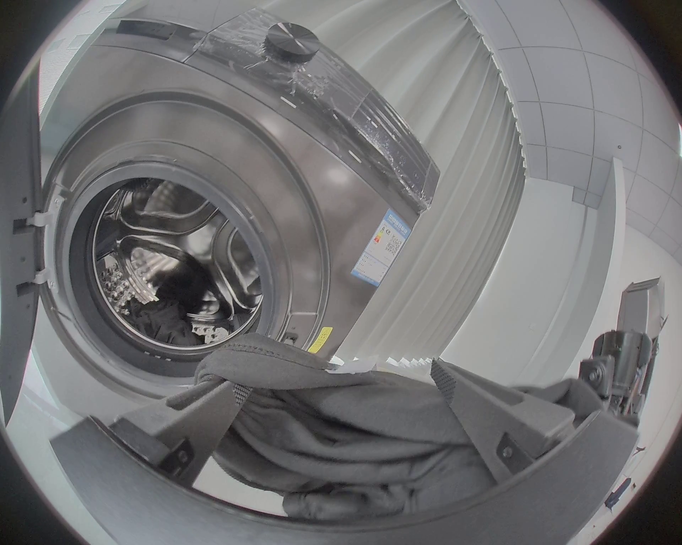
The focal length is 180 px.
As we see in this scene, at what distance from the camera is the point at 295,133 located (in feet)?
0.529

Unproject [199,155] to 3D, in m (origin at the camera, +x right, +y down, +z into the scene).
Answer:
(-0.141, -0.117, 0.136)

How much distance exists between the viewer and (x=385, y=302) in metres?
1.022

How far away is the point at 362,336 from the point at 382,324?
6.35 inches

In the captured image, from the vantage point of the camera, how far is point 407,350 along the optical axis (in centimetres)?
147.3

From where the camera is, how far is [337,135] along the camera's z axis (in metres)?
0.176

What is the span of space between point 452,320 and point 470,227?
1.032 meters

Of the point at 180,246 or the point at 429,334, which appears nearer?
the point at 180,246

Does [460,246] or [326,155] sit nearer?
[326,155]

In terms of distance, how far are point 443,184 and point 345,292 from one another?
0.971m

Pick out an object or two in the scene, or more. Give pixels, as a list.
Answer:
- dark garment [341,432]

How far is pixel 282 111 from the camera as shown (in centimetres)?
14.4

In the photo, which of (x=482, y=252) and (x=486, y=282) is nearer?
(x=482, y=252)

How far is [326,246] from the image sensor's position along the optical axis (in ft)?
0.760

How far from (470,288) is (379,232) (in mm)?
1913

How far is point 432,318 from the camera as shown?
1.449m

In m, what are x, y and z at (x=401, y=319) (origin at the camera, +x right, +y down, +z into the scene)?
(0.419, 0.326, 1.203)

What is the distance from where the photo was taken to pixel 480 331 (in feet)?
6.080
